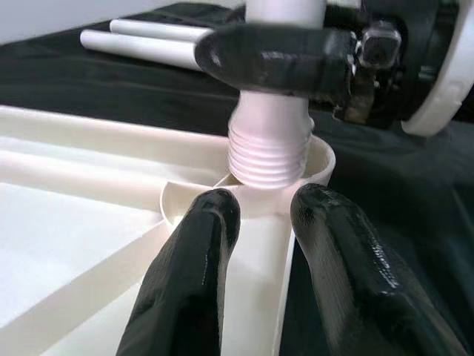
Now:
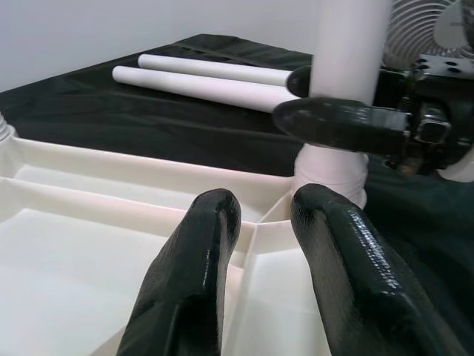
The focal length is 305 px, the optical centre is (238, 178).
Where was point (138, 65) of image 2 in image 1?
[109, 30]
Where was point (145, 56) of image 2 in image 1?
[118, 21]
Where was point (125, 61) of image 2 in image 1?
[97, 27]
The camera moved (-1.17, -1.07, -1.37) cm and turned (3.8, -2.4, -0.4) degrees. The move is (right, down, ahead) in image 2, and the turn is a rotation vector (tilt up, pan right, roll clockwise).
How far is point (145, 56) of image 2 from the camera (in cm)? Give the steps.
In image 1: (118, 21)
Lens distortion: small
Corrected for the turn = (118, 21) rotated by (-3.8, 2.4, 0.4) degrees = (137, 47)
Shift in y = 47 - 56 = -9 px, too small to triangulate
Depth: about 56.5 cm
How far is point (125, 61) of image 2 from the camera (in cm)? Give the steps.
In image 1: (97, 27)
Lens distortion: small
Corrected for the turn = (97, 27) rotated by (-3.8, 2.4, 0.4) degrees = (117, 53)
Shift in x = 117 - 125 = -8 px, too small to triangulate
Depth: about 62.2 cm
